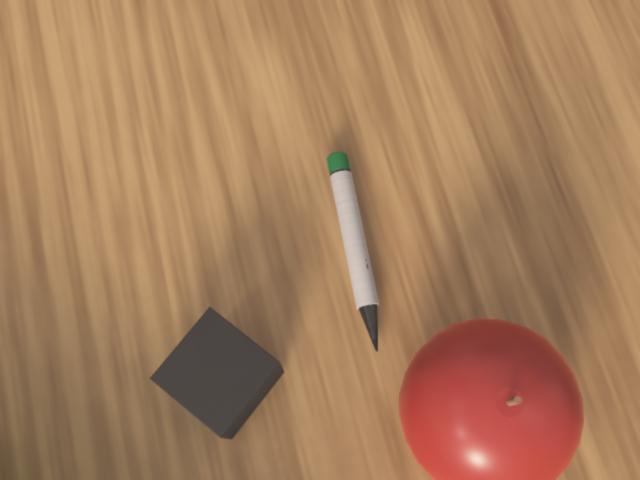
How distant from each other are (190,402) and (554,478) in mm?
137

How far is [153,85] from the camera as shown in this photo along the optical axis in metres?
0.347

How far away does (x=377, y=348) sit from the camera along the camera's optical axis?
301 millimetres

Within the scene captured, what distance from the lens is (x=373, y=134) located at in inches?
13.31

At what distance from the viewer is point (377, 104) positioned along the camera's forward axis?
34.3cm

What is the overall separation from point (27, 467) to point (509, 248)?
23.4 cm

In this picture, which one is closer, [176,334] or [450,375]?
[450,375]

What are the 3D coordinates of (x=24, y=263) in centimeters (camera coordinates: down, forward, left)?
(1.1, 31.9, 13.7)

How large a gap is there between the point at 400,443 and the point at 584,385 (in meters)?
0.085

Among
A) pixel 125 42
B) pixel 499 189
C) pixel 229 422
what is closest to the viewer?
pixel 229 422

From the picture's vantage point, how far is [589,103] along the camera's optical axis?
0.343m

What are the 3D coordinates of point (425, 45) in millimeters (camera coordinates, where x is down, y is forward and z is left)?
(-100, 353, -54)

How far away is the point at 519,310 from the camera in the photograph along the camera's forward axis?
0.312 meters

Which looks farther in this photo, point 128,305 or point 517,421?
point 128,305

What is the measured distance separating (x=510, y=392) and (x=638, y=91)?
19.0 centimetres

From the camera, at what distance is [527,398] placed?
9.38 inches

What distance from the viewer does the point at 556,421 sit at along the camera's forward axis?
23.9 cm
